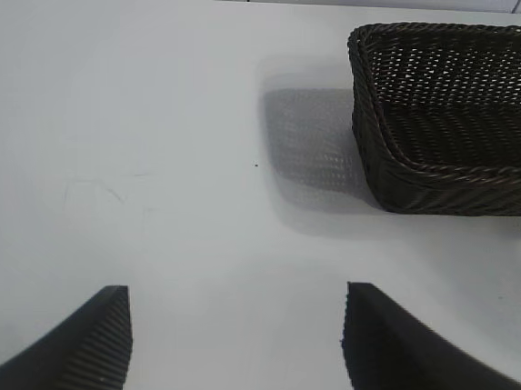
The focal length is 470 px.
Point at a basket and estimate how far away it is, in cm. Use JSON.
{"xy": [441, 174], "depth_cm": 35.6}
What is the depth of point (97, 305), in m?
0.102
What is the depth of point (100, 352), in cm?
9.5
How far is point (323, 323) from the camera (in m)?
0.374
